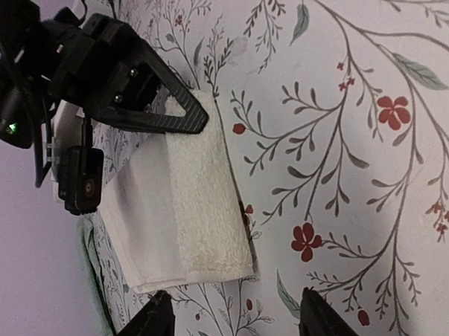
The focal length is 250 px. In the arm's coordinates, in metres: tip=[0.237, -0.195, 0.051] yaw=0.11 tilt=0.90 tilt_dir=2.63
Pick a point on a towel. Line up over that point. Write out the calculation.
Towel: pixel (144, 210)
Spot straight below the gripper: (300, 272)
Error right in the image: about -0.153 m
Error up in the image: about 0.023 m
Image right, in the arm's axes = (cos(yaw), sin(yaw)) = (cos(0.11), sin(0.11)) = (0.994, 0.110)
Image up, in the arm's axes = (-sin(yaw), cos(yaw)) = (-0.110, 0.994)
Move = error right * image right + error up * image up = -0.153 * (0.994, 0.110) + 0.023 * (-0.110, 0.994) = (-0.155, 0.006) m
Goal = tip + move = (0.237, -0.195) + (-0.155, 0.006) = (0.082, -0.189) m
Distance to move = sqrt((-0.155)^2 + 0.006^2) = 0.155 m
Lined up to begin with (within 0.02 m)? 0.155 >= 0.02, so no
